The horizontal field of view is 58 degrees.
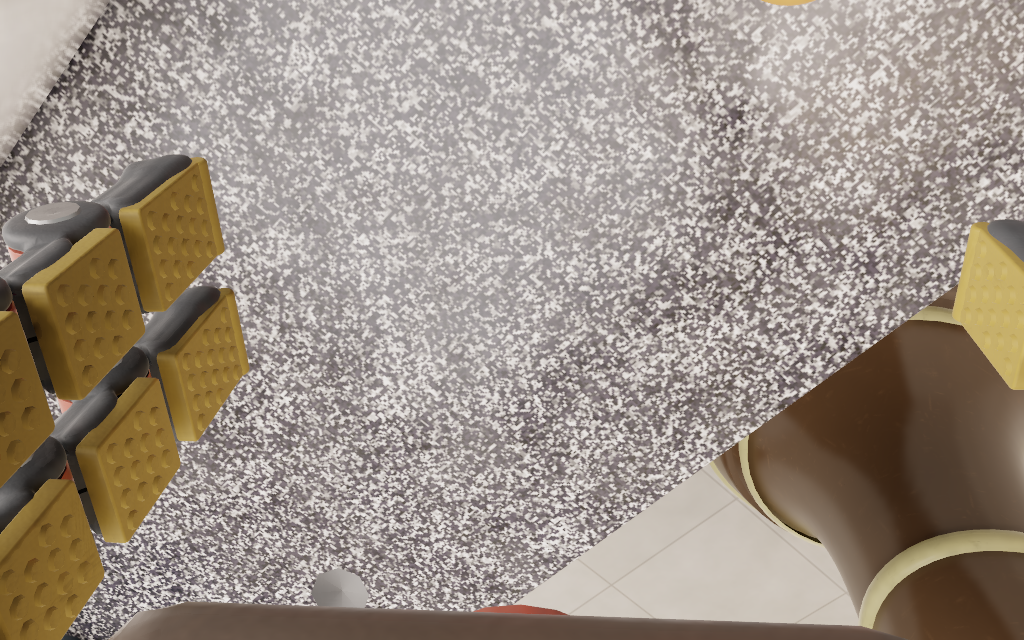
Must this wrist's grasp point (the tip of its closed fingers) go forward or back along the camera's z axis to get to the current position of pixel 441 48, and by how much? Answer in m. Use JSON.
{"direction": "forward", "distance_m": 0.299}

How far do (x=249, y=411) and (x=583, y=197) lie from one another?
259mm

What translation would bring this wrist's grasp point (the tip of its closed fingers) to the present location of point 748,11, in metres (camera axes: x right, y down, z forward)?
(0.102, -0.140, 0.278)

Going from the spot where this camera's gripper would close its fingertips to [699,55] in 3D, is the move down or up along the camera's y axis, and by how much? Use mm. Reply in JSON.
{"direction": "up", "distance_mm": 122}

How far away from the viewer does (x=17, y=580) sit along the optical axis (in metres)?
0.113

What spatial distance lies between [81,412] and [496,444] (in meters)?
0.455

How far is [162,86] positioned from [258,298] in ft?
0.430

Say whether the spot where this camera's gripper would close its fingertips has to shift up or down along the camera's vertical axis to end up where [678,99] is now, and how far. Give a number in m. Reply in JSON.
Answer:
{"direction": "up", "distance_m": 0.103}

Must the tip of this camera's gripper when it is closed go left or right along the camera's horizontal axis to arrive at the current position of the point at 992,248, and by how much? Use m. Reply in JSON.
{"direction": "right", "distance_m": 0.065}

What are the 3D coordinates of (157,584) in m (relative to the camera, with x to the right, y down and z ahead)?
(-0.261, 0.195, 0.675)

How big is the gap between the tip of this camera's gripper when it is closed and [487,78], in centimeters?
32.7

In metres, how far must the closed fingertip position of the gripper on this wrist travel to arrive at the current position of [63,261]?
0.086

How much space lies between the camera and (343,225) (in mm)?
521

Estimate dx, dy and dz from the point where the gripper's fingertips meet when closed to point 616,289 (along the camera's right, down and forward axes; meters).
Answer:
(0.047, -0.008, 0.357)

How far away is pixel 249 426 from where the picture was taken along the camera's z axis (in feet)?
1.957

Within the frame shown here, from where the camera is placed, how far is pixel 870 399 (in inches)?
46.78

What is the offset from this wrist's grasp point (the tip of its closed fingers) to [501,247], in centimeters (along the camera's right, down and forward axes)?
(-1.9, -3.1, 35.1)

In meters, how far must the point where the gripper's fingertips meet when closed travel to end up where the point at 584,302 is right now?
0.364

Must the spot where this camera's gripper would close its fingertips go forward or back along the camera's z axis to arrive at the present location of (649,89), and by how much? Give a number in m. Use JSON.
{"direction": "forward", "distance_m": 0.301}

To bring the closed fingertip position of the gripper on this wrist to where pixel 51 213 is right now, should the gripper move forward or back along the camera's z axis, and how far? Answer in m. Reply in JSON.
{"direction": "back", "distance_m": 0.030}
